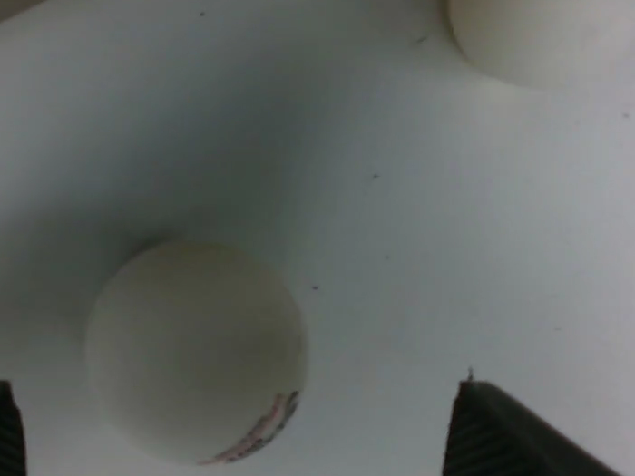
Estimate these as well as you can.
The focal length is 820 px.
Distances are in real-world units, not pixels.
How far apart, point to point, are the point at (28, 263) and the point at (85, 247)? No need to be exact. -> 12 millimetres
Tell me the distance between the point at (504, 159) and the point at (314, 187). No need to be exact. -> 48 millimetres
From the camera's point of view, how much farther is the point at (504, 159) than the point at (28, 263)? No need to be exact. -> 39 millimetres
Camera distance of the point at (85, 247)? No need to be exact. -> 165 millimetres
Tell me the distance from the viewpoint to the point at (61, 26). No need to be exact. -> 174 millimetres
